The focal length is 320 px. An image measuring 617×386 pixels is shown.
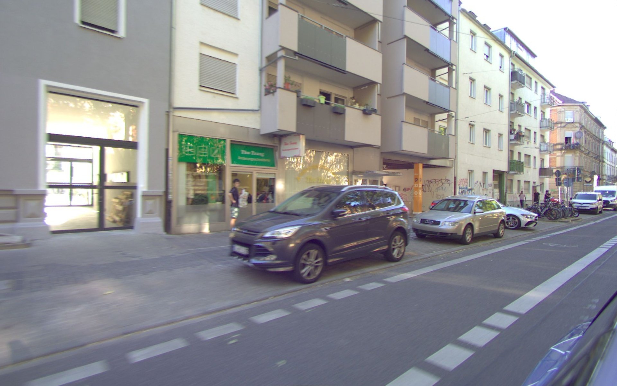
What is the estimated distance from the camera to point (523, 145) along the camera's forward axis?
32403mm

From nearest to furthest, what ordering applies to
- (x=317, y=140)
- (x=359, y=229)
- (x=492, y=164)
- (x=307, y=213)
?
(x=307, y=213) < (x=359, y=229) < (x=317, y=140) < (x=492, y=164)

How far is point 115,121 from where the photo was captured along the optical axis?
1289cm

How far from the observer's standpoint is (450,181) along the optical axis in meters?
22.9

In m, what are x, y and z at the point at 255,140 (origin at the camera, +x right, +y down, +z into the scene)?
(-1.85, -1.79, 12.08)

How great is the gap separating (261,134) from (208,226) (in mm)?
3861

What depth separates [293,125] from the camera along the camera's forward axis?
448 inches

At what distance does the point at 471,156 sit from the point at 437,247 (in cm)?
1788

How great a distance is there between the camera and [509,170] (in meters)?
29.6

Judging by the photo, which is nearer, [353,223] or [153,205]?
[353,223]

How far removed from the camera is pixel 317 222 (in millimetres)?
5640

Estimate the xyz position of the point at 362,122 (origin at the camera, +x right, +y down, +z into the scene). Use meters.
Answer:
(2.54, -2.79, 13.86)

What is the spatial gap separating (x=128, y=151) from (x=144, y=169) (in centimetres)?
228

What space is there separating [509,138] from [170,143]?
1184 inches

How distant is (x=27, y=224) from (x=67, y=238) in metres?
0.90

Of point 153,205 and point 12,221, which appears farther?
point 153,205

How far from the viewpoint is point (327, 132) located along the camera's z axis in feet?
40.8

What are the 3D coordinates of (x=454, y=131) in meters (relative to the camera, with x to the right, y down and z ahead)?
(10.62, -3.96, 22.62)

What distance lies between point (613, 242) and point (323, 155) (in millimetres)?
10377

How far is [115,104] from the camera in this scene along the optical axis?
401 inches

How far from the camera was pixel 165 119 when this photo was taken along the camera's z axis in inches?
392

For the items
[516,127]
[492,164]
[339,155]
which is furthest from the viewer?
[516,127]

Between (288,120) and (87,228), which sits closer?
(87,228)
